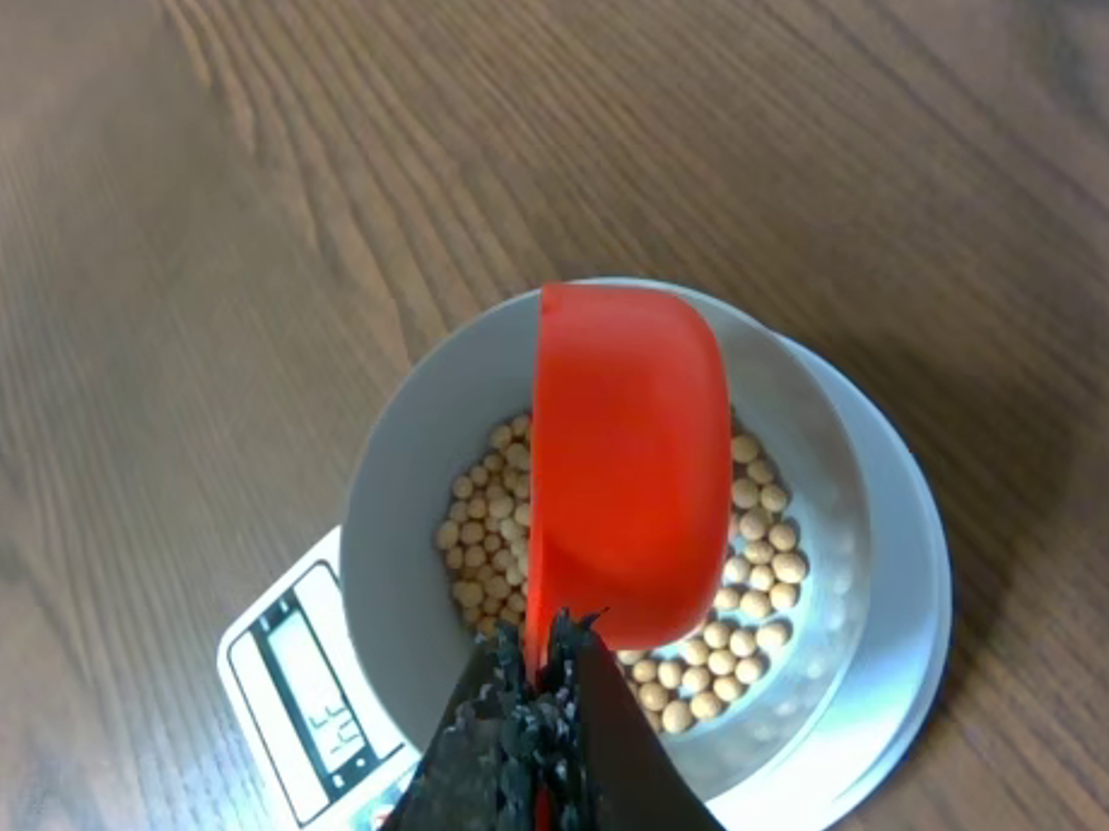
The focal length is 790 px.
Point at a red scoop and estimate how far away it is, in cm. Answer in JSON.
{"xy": [632, 461], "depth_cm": 11.6}
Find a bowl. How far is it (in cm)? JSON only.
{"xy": [391, 509], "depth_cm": 20.4}
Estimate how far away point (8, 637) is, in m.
0.338
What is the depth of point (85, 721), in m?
0.310
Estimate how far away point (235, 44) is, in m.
0.398
